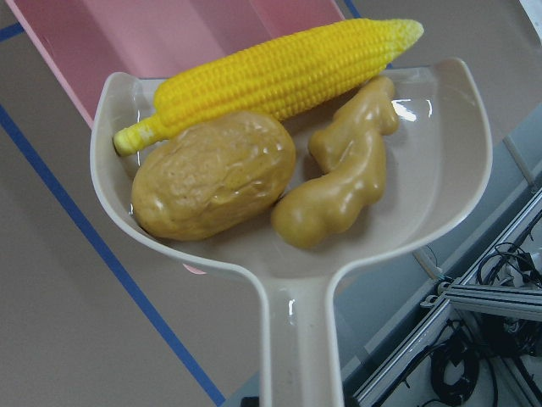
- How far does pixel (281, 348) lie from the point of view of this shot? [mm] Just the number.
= 132
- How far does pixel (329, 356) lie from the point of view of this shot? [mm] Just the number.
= 126
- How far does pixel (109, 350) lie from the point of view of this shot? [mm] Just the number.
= 350
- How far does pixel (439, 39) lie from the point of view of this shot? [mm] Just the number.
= 535
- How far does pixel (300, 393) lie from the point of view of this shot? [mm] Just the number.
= 124
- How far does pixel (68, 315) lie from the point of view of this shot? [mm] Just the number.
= 341
